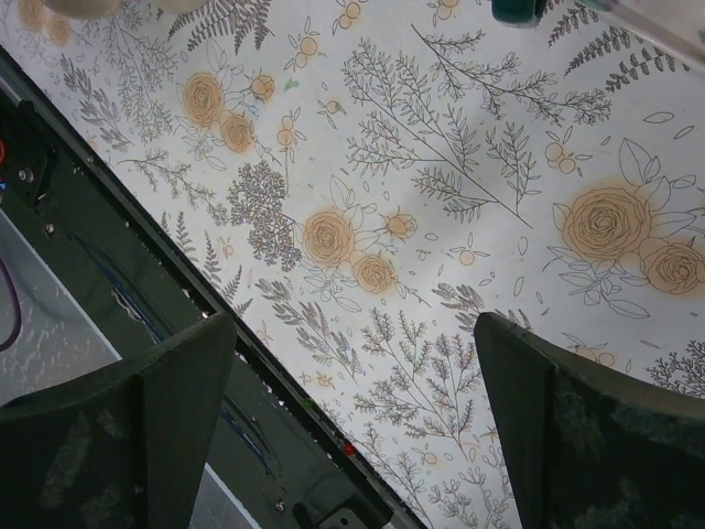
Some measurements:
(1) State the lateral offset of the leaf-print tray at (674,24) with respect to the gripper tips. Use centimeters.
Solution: 15.2 right
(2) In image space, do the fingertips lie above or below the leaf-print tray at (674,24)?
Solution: below
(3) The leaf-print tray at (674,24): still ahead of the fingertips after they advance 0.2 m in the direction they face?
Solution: no
